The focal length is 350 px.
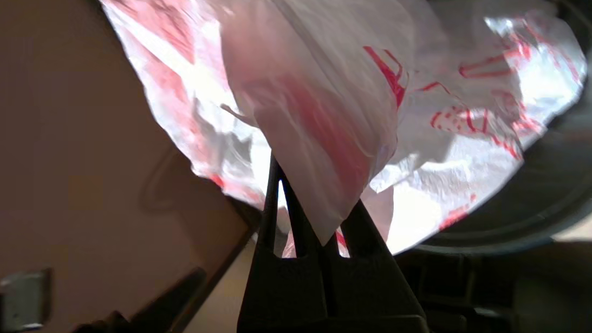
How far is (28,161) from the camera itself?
0.575 metres

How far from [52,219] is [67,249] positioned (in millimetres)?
62

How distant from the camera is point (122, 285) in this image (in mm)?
665

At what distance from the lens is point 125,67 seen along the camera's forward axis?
735 mm

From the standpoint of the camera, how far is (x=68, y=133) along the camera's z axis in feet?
2.070

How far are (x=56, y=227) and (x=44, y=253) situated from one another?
4.6cm

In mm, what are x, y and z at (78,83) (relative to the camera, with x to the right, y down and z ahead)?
(-429, -163, 657)

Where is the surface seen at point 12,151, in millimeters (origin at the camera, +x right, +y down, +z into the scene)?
(-481, -26, 559)

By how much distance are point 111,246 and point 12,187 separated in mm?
198

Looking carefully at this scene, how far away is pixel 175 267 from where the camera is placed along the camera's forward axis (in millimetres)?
757

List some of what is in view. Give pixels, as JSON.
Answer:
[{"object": "bag", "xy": [308, 76]}, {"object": "bin", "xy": [568, 173]}]

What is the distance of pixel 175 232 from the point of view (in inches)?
30.32

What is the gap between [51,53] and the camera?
2.057ft

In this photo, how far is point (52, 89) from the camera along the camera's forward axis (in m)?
0.619

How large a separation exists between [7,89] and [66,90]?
0.093 metres
